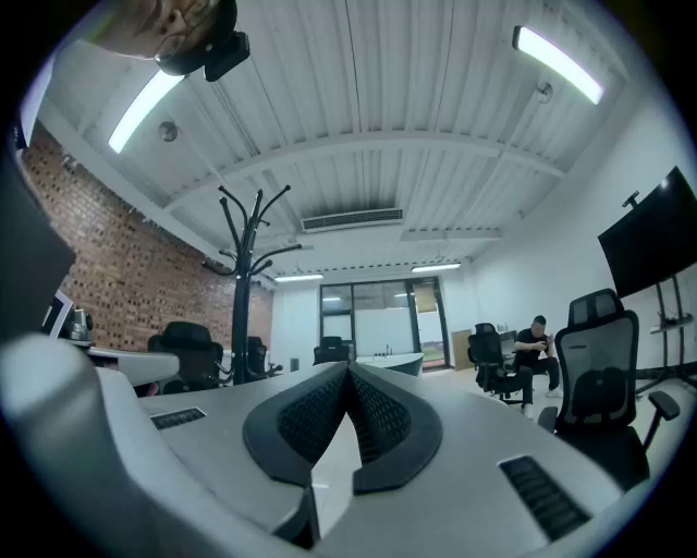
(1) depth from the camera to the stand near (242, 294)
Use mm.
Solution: 634 millimetres
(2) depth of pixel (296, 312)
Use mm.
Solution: 6031 millimetres
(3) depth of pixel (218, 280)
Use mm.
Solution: 3661 millimetres
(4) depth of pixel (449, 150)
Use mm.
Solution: 1873 millimetres
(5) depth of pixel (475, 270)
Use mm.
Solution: 4947 millimetres
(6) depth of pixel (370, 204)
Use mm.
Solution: 3052 millimetres
